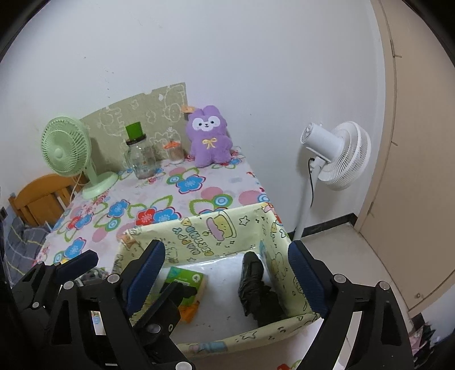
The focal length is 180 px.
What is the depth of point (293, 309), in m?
0.143
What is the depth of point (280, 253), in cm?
17.2
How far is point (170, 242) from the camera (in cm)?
21.9
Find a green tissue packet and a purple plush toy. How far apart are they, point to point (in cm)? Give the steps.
Green tissue packet: pixel (193, 275), depth ≈ 21.1 cm
Purple plush toy: pixel (209, 137), depth ≈ 52.7 cm
Gap across the image ≈ 28.8 cm
Depth gap = 52.7 − 21.1 = 31.6 cm
Straight-line distance = √(gap across the image² + depth gap²) = √(28.8² + 31.6²) = 42.8 cm
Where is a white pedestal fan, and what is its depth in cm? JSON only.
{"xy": [338, 154], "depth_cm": 53.6}
